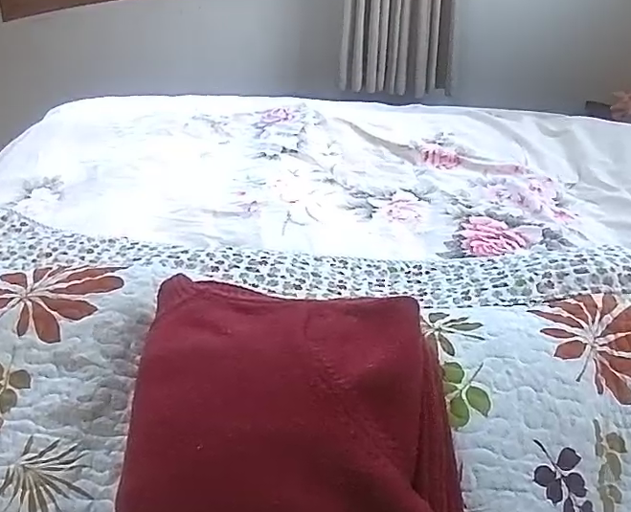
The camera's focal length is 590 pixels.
### how much farther is the surface at (x=164, y=66) compared to the surface at (x=19, y=184)
(in m)
0.79

